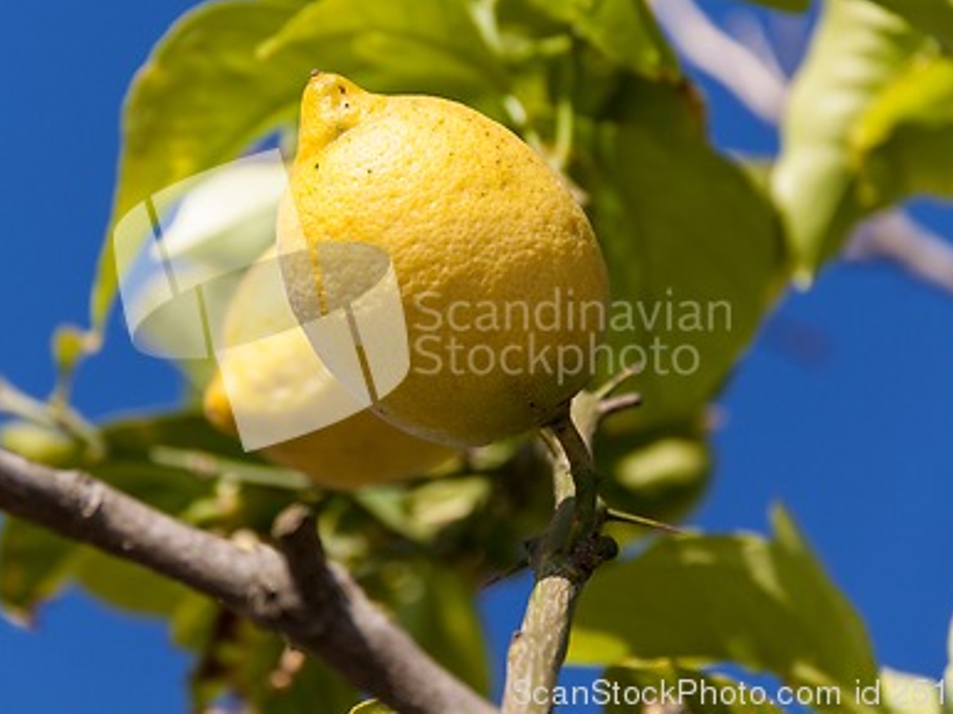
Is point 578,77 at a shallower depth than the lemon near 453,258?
no
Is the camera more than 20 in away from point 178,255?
yes
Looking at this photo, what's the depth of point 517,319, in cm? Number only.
50.6
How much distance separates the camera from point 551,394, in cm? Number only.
50.9
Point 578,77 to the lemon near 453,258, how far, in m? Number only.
0.222
